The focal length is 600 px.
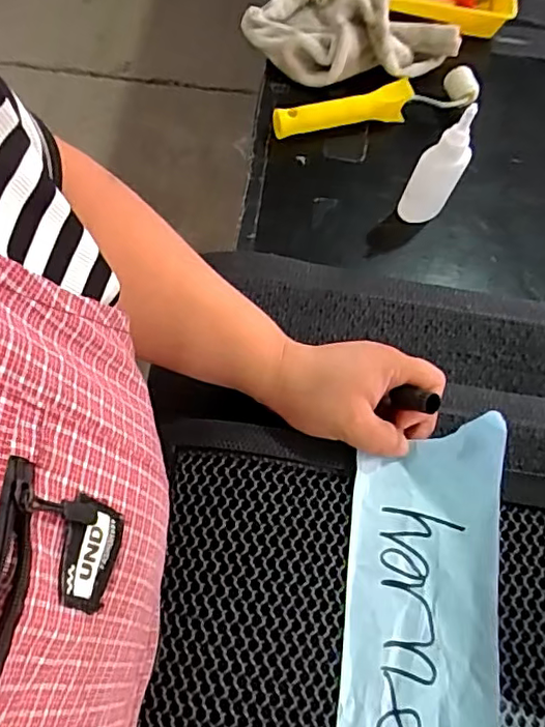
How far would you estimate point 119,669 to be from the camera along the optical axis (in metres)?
0.241

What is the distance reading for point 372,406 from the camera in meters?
0.409

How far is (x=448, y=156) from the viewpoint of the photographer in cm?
50.9

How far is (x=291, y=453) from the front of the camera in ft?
1.388

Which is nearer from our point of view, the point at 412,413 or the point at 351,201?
the point at 412,413

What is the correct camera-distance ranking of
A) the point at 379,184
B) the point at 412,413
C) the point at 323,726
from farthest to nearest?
the point at 379,184, the point at 412,413, the point at 323,726

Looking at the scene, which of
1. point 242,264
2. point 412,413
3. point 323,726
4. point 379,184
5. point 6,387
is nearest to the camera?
point 6,387

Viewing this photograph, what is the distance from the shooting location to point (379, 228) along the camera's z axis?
1.884 ft

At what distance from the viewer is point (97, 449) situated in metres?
0.221

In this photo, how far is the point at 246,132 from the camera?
1737 mm

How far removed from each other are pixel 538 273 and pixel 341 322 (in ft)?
0.616

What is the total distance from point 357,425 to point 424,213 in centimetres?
24.9

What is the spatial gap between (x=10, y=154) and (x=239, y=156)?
5.263 ft

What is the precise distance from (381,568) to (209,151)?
5.198ft

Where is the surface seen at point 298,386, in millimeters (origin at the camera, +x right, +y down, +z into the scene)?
(16, 16, 406)

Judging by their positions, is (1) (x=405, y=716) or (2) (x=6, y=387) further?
(1) (x=405, y=716)

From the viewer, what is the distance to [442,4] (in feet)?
2.173

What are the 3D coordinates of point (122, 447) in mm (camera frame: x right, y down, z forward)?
(-61, 34, 235)

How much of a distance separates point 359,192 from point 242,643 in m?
0.412

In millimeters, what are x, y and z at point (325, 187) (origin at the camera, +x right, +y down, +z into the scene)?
(48, -166, 585)

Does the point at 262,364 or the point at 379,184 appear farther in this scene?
the point at 379,184

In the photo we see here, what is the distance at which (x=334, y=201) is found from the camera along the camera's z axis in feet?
1.889
